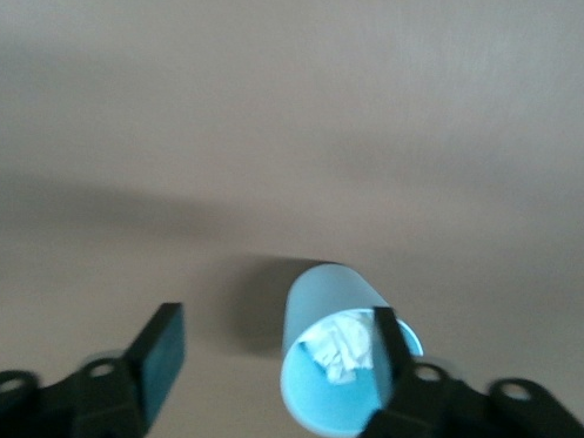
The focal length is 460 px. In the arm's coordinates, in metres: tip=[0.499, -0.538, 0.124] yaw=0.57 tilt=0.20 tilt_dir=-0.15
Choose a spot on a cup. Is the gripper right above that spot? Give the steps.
Cup: pixel (313, 397)
Going straight down, the gripper lands at: (258, 222)
Offset right in the image ≈ 0.022 m
Offset up in the image ≈ -0.075 m
Image right, in the arm's axes = (cos(yaw), sin(yaw)) = (cos(0.57), sin(0.57)) = (0.842, 0.540)
Image up, in the arm's axes = (-sin(yaw), cos(yaw)) = (-0.540, 0.842)
Move = offset right · image right + offset up · image up = 0.022 · (0.842, 0.540) + (-0.075) · (-0.540, 0.842) = (0.059, -0.051) m
New position = tip + move = (0.499, -0.538) + (0.059, -0.051) = (0.558, -0.589) m
Distance to move = √(0.059² + (-0.051)²) = 0.078 m
Lined up (within 0.02 m)? 0.078 ≥ 0.02, so no
